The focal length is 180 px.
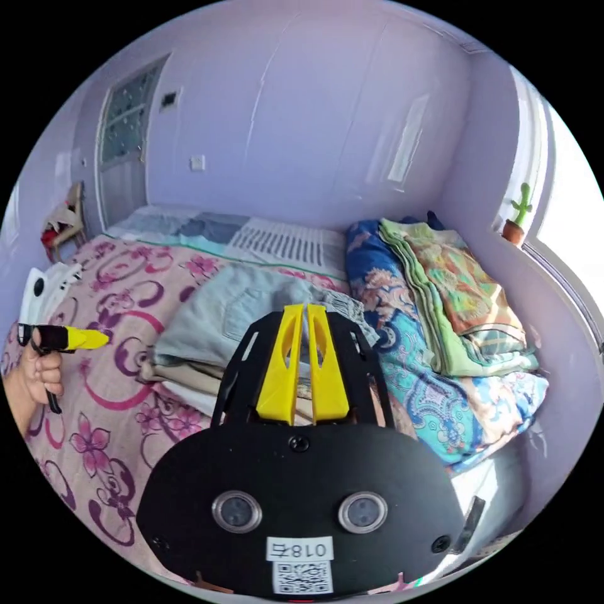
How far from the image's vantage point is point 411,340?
1.154 ft

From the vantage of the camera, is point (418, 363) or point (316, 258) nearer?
point (418, 363)

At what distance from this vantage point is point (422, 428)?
0.220 metres

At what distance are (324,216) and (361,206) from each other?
0.254 m

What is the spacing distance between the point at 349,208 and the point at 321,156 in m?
0.383

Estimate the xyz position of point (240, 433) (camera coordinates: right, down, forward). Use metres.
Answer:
(-0.019, 0.040, 0.046)

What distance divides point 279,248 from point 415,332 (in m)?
0.685

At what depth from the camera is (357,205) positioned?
1.032 meters

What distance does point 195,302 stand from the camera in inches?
14.29

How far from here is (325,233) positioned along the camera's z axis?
1075 millimetres

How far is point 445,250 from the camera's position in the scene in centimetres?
56.7

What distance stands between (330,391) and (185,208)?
149.4 centimetres

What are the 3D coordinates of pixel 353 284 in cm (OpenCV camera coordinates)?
(19.4, -8.4, 63.6)

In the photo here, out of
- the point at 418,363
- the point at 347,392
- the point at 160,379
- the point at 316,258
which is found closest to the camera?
the point at 347,392

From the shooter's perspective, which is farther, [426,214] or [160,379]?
[426,214]

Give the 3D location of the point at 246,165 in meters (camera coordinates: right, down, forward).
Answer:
(-0.346, -0.893, 0.879)

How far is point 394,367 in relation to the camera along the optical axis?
1.073 feet

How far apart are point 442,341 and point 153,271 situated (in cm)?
88.2

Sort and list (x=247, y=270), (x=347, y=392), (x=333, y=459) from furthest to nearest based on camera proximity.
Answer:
(x=247, y=270) > (x=347, y=392) > (x=333, y=459)

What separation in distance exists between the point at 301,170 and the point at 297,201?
7.97 inches

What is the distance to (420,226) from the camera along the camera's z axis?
0.776 m

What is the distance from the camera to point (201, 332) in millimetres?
301

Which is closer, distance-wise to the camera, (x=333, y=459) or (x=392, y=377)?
(x=333, y=459)
